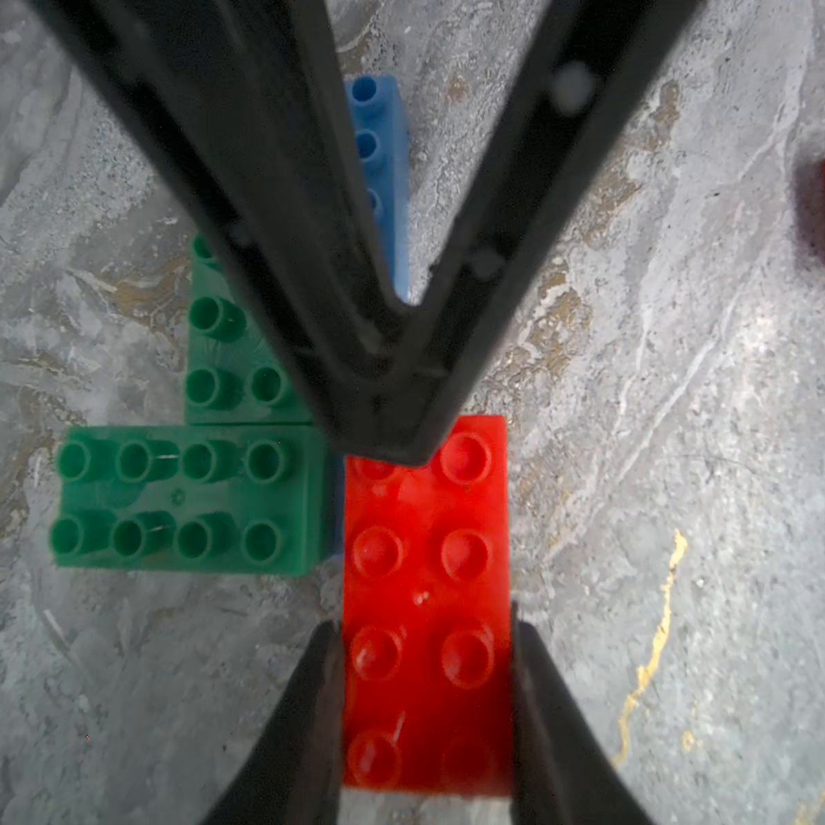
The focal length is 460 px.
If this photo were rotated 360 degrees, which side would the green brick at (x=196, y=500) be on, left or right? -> left
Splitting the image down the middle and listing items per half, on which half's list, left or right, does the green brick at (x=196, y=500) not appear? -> right
